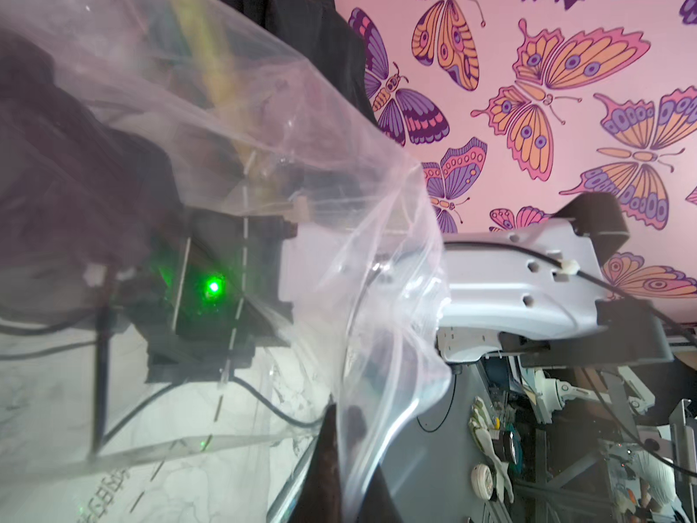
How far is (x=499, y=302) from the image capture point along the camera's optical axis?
6.23 inches

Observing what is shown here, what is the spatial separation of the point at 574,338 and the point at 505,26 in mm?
575

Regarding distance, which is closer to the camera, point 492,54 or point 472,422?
point 492,54

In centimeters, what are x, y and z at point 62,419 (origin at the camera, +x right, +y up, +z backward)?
(-21.5, -11.2, -21.9)

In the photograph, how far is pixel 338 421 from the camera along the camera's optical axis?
3.33 inches

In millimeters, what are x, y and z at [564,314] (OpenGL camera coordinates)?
(114, -26, -156)

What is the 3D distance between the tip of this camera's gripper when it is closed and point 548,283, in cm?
13.1

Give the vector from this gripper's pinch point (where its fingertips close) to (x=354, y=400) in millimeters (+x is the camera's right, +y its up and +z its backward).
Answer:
(3, 8, 4)

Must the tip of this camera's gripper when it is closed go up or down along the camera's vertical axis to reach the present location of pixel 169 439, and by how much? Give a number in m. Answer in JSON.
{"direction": "down", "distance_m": 0.102}

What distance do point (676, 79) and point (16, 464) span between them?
2.855 feet

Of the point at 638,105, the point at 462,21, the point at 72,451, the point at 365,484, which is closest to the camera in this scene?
the point at 365,484

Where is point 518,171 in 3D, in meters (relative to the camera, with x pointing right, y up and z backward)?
(0.354, 0.177, -0.611)

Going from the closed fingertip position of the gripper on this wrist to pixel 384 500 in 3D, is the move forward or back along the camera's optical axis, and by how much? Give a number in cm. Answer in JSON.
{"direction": "back", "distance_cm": 3.6}

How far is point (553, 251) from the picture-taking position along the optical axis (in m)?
0.17

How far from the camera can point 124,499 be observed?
23.6 cm

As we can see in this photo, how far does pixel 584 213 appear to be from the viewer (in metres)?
0.18

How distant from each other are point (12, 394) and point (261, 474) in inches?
8.87

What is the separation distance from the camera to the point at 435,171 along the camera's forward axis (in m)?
0.69

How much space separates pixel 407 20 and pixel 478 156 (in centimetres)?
30.1

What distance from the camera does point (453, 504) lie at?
0.60 metres

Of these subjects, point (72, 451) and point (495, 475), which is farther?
point (495, 475)

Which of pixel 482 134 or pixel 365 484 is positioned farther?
pixel 482 134

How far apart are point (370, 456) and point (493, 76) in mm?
681

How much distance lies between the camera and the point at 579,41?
0.49m

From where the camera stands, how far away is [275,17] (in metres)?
0.32

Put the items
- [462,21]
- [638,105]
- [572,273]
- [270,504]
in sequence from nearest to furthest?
1. [572,273]
2. [270,504]
3. [638,105]
4. [462,21]
